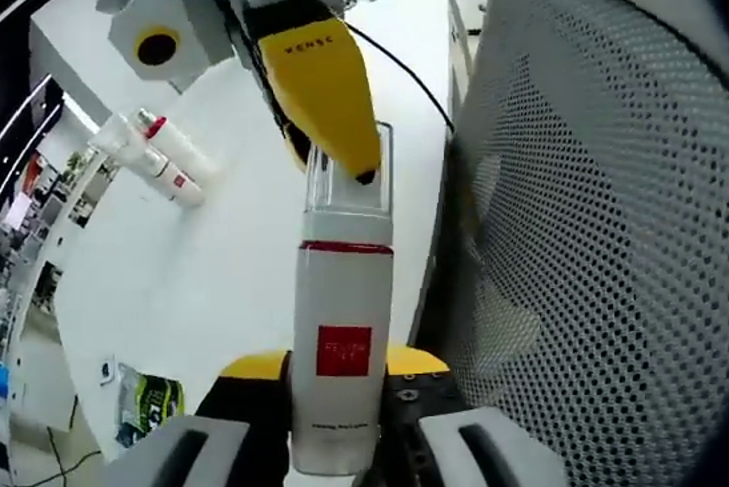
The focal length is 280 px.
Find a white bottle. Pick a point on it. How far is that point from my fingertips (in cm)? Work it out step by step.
Where the fingertips would meet: pixel (324, 328), depth ≈ 12.4 cm
White bottle: pixel (344, 342), depth ≈ 7.1 cm
Ahead = object depth - fingertip depth = 7.1 - 12.4 = -5.3 cm
Right of the fingertips ≈ 0.7 cm
Down from the fingertips ≈ -1.7 cm
Distance = sqrt(ahead^2 + right^2 + down^2) = sqrt((-5.3)^2 + 0.7^2 + (-1.7)^2) = 5.6 cm
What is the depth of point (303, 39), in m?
0.067
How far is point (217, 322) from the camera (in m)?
0.243
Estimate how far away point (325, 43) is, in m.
0.067
